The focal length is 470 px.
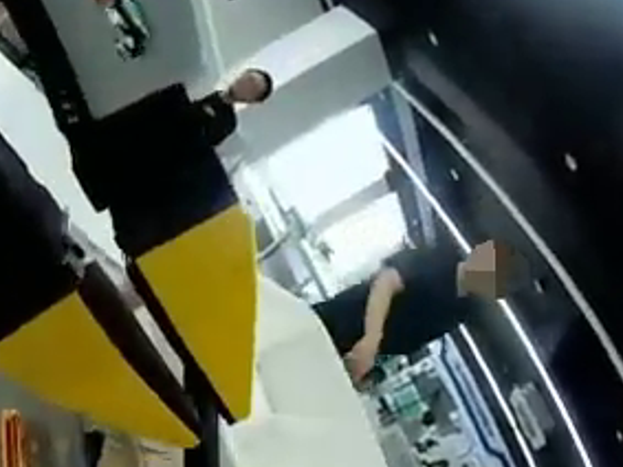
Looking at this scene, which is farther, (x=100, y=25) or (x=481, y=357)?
(x=481, y=357)

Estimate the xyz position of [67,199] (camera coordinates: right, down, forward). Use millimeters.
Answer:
(-354, -55, 613)

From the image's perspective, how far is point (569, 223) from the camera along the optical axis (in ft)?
9.919

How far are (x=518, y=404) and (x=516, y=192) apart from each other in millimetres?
2574

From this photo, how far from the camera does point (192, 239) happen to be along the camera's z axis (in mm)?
78

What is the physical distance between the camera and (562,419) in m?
4.089

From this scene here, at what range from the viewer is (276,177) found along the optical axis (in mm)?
5136

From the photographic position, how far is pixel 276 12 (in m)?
4.485

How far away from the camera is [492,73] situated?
3034 mm

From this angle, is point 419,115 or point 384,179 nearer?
point 419,115

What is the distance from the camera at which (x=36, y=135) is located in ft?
2.014

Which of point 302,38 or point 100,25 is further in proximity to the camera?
point 302,38

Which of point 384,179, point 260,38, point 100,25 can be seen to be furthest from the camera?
point 384,179

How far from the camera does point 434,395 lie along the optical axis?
505.1 cm

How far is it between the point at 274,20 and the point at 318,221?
93.79 inches

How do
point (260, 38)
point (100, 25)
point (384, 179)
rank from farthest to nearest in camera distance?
point (384, 179) > point (260, 38) > point (100, 25)

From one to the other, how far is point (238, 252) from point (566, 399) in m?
4.903

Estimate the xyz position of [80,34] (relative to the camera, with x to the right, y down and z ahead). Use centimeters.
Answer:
(-3.3, -3.2, 6.0)

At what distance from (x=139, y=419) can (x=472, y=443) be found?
5520mm

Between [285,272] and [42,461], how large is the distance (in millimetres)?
3019

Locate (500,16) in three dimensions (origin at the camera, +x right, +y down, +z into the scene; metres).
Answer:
(1.274, -1.363, 2.572)

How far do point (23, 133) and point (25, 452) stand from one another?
0.610 m

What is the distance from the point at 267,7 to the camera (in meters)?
4.417
